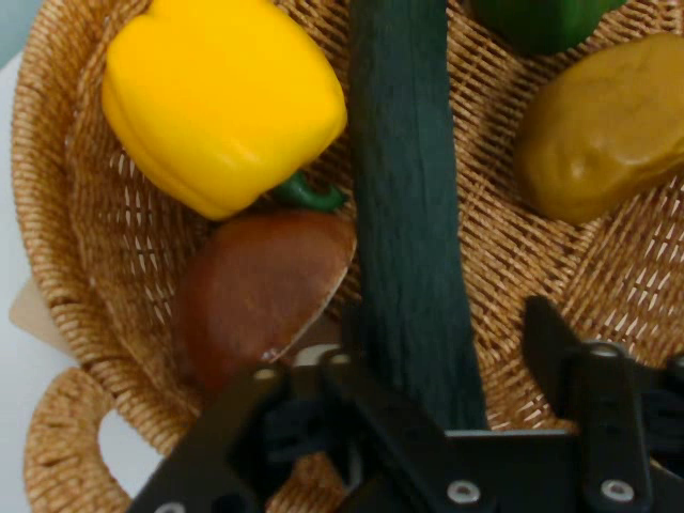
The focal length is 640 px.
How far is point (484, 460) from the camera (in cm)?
11.2
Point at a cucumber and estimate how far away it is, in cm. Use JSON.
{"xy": [409, 203], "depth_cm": 21.9}
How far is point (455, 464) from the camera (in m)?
0.100
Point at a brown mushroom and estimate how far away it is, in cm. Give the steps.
Location: (255, 299)
Endpoints: (186, 372), (317, 212)
Size in the image = sqrt((317 - 186)**2 + (372 - 212)**2) = 207 px
True size ~ 7.0 cm
Depth = focal length * true size / size in the image = 640 * 7.0 / 207 = 21.6 cm
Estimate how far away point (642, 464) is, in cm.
9.9
